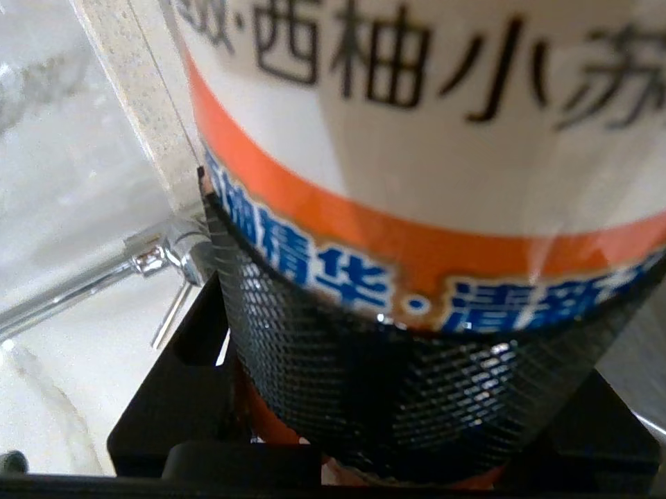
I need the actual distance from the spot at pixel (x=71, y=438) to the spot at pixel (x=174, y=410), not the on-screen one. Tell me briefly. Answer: Somewhere around 57.0 cm.
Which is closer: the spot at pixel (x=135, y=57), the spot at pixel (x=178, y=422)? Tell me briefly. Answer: The closer one is the spot at pixel (x=178, y=422).
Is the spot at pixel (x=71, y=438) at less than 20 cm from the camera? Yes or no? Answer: no
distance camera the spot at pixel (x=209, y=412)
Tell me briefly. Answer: 7.9 cm.
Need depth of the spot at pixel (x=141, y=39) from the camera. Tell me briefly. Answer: It's 42.1 cm away.
